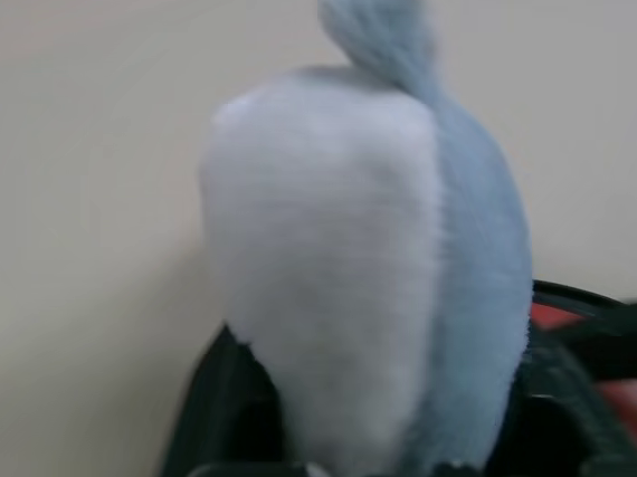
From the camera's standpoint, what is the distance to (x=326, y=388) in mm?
60

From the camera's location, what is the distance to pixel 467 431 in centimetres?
5.9

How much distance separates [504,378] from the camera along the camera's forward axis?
2.44 inches

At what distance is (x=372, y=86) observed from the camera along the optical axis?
0.216 feet

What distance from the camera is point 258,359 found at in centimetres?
6.4

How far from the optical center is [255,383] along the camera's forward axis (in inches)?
2.40

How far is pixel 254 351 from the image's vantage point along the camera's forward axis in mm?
65

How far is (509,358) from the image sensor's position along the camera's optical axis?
0.062 metres

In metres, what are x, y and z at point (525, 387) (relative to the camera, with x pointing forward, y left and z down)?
(0.060, -0.028, 0.020)

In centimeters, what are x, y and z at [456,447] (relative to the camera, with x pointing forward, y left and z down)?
(5.8, -1.8, 2.8)

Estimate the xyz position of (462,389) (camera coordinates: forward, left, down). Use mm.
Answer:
(58, -19, 20)

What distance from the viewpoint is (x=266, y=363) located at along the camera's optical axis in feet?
0.210
